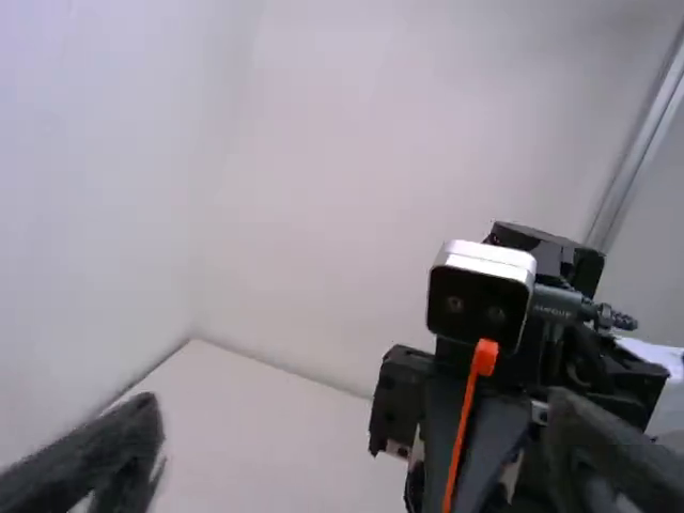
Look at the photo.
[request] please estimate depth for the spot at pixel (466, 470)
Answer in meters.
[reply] 0.152
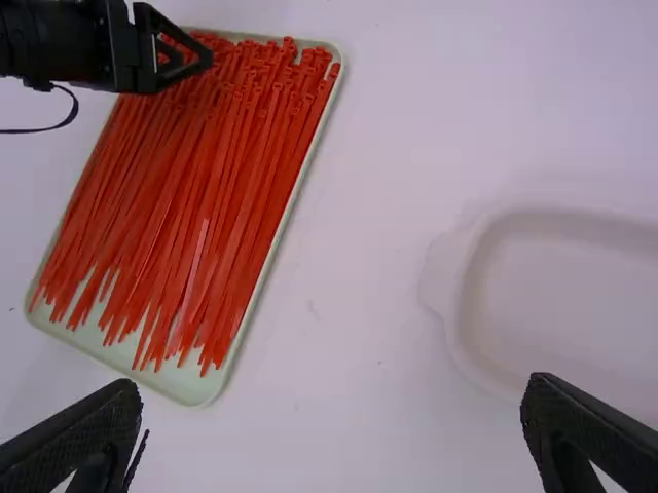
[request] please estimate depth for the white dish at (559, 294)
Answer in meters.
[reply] 0.302
